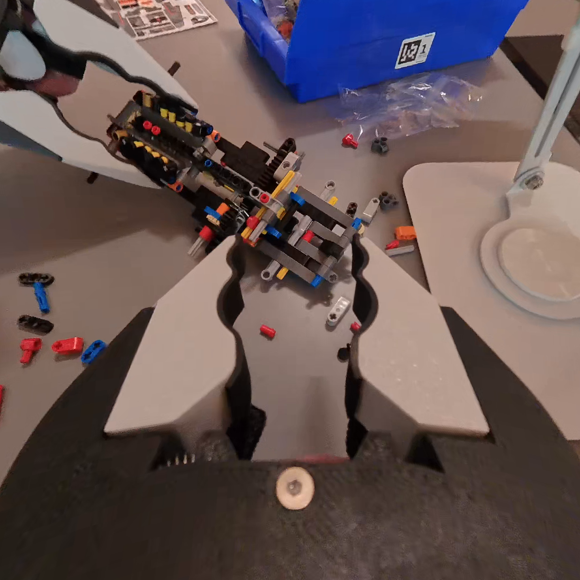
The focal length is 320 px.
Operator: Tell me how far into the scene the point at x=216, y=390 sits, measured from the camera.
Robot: 7.0 centimeters
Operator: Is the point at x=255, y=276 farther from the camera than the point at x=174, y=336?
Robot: yes
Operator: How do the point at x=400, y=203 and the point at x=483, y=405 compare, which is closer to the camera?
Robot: the point at x=483, y=405
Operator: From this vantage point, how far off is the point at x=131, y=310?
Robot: 22.7 centimeters
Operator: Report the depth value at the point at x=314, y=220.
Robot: 22.3 centimeters
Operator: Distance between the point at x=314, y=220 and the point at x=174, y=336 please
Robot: 16.0 centimeters
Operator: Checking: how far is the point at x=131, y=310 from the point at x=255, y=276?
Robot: 8.9 centimeters
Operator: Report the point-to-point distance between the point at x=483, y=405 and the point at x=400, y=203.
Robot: 23.0 centimeters
